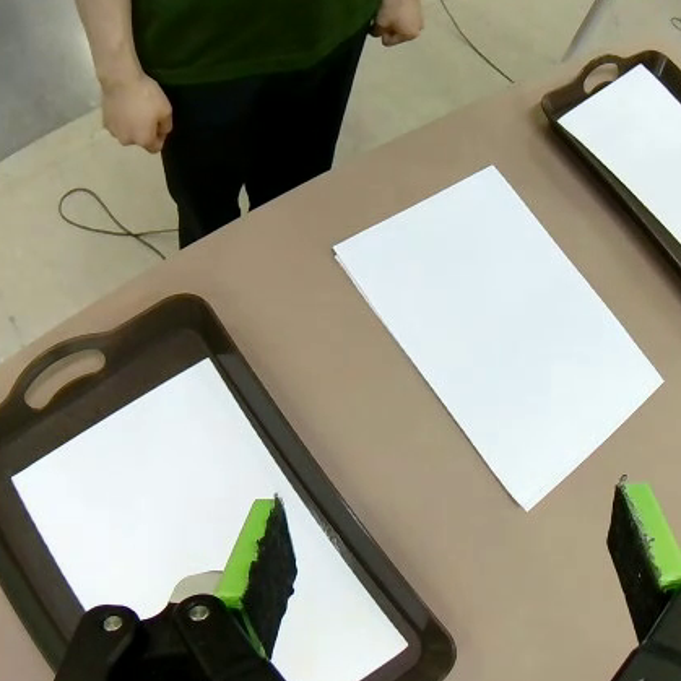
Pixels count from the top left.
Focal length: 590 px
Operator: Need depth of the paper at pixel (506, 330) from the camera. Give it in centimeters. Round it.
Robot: 56
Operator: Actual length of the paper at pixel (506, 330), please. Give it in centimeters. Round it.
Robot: 30
